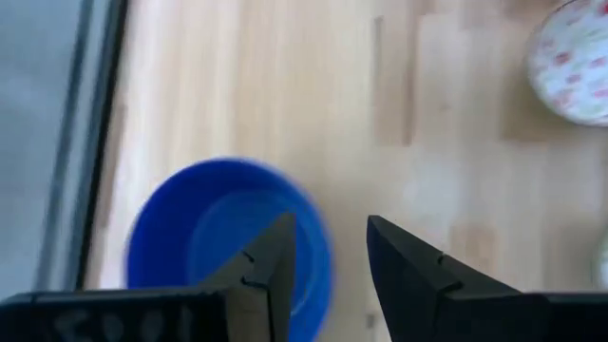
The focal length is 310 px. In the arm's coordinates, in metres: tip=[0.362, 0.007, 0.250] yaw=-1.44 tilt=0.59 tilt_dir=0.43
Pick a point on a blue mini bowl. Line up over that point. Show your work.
Blue mini bowl: at (205, 207)
Where the gripper would land: (359, 236)
Offset right in the image ≈ -0.098 m
Offset up in the image ≈ 0.018 m
Image right, in the arm's axes = (cos(yaw), sin(yaw)) = (cos(-1.44), sin(-1.44)) = (0.130, -0.991)
Image up, in the arm's axes = (-sin(yaw), cos(yaw)) = (0.991, 0.130)
Move = offset right · image right + offset up · image up = -0.098 · (0.130, -0.991) + 0.018 · (0.991, 0.130) = (0.005, 0.099) m
Target = tip + move = (0.362, 0.007) + (0.005, 0.099) = (0.367, 0.106) m
Distance to move = √(0.005² + 0.099²) = 0.099 m
Already lined up (within 0.02 m)? 0.099 ≥ 0.02, so no
